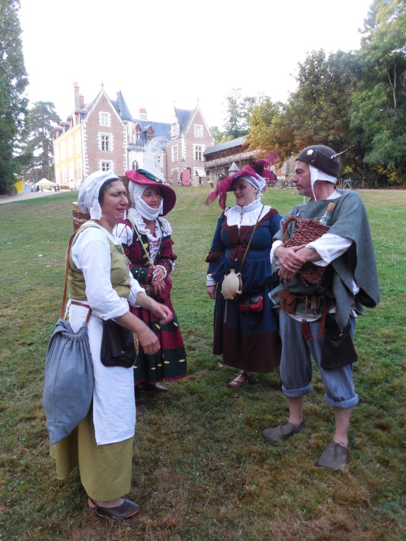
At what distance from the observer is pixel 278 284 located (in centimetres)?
364

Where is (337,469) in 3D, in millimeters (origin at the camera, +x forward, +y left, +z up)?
(2561, -922, -1363)

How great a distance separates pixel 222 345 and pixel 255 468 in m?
1.36

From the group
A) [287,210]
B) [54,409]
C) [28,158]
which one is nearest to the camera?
[54,409]

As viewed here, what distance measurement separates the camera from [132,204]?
3.47m

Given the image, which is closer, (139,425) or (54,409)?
(54,409)

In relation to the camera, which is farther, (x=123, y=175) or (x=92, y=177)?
(x=123, y=175)

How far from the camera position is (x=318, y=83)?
95.7 ft

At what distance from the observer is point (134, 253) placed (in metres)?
3.32

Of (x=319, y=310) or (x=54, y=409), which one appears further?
(x=319, y=310)

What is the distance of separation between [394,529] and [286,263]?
5.31 ft

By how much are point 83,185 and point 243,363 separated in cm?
228

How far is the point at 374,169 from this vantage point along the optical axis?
28969 mm

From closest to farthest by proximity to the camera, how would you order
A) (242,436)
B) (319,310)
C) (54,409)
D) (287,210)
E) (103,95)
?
(54,409)
(319,310)
(242,436)
(287,210)
(103,95)

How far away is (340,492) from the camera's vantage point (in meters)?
2.36

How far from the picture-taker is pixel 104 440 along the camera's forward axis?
2064 millimetres

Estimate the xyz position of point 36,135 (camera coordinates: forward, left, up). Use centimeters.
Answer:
(5922, 2634, 2140)

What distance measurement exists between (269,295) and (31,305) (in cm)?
521

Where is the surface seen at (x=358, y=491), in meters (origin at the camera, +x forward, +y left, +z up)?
(2.35, -0.98, -1.39)

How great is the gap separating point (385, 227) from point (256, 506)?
11646 mm

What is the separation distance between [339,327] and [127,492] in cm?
164

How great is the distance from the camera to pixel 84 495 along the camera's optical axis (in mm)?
2443

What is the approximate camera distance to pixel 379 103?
78.8 ft
